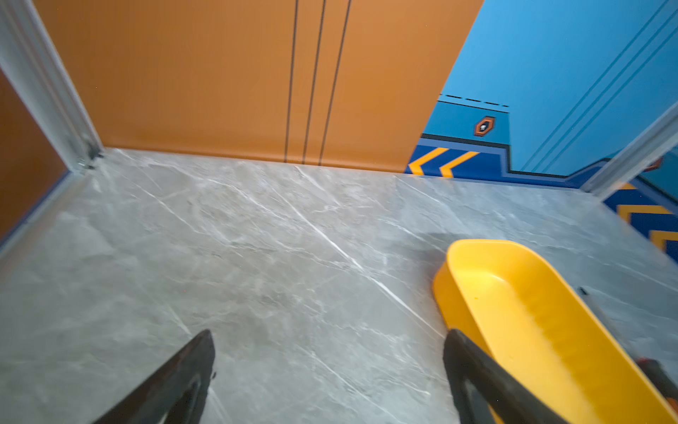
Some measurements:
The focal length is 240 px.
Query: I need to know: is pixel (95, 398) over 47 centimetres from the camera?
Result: no
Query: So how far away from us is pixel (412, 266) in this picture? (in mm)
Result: Close to 357 millimetres.
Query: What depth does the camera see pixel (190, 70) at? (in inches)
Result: The camera is 14.5 inches from pixel (190, 70).
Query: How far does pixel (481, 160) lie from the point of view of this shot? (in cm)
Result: It's about 57.3 centimetres away.
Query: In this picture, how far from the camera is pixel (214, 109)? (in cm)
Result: Depth: 41.2 centimetres.
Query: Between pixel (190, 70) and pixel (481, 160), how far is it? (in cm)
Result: About 62.4 centimetres apart.
